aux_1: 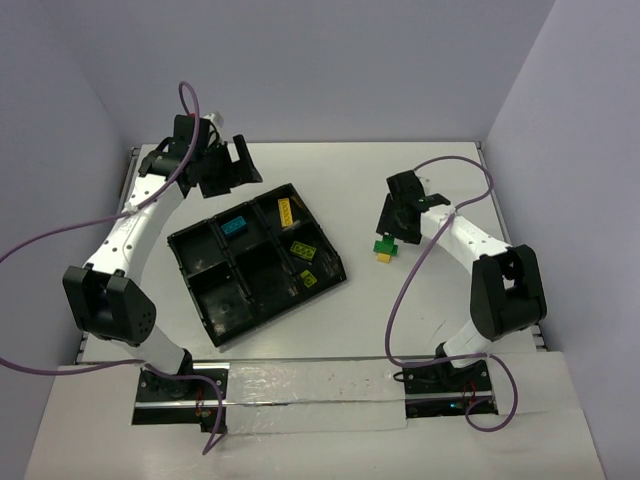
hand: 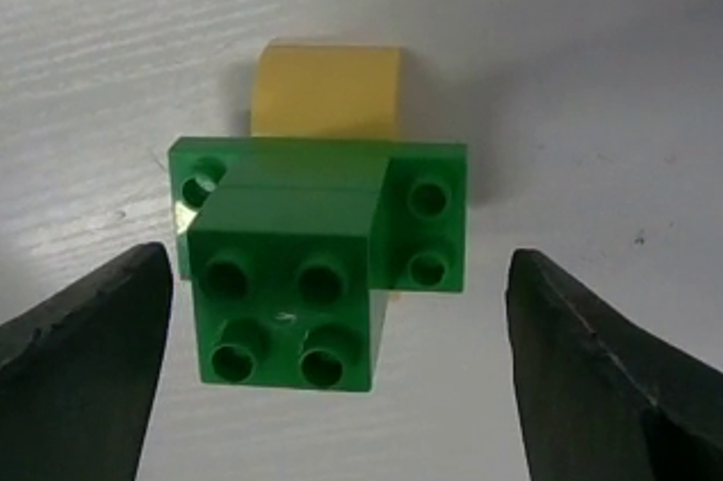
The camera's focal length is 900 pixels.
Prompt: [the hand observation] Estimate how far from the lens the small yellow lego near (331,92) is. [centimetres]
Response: 20.1 cm

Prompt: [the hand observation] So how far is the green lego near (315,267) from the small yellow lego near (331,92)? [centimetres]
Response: 5.8 cm

